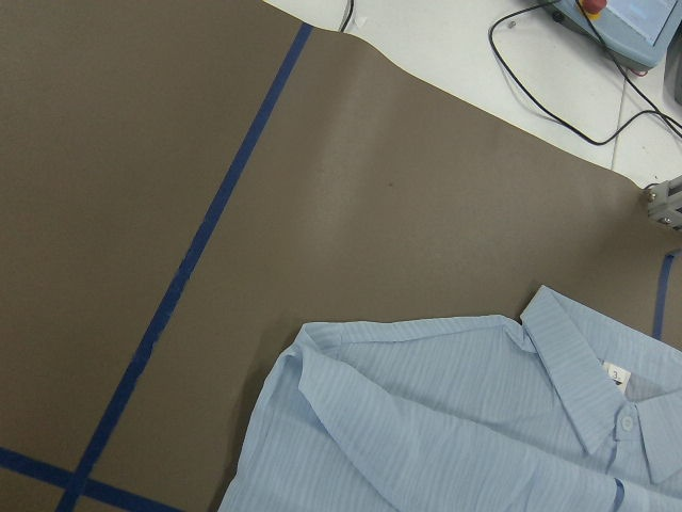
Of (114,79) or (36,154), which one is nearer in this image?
(36,154)

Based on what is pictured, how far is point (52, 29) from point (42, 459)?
310mm

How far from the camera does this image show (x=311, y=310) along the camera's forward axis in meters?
0.367

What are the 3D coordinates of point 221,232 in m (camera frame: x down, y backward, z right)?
(-0.020, -0.366, -0.089)

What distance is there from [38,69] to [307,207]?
0.731 feet

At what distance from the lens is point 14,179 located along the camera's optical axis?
33.9 centimetres

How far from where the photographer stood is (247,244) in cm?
36.9

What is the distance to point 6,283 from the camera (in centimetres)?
31.9

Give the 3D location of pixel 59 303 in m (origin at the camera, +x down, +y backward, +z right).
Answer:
(0.029, -0.323, -0.184)

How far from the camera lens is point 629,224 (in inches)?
18.62

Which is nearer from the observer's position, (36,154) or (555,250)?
(36,154)

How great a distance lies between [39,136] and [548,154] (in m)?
0.430

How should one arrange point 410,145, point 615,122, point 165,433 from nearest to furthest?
point 165,433 < point 410,145 < point 615,122

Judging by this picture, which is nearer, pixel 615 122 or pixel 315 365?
pixel 315 365

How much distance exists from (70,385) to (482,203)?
0.344 m

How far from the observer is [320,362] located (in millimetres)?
352

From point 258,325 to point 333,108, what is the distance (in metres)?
0.197

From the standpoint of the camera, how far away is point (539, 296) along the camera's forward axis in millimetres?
416

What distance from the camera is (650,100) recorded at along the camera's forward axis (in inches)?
27.33

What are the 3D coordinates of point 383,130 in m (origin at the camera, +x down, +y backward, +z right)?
(-0.111, -0.431, 0.036)

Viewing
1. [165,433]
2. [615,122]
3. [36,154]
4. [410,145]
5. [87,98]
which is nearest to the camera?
[165,433]

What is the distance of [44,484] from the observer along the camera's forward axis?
0.293 m
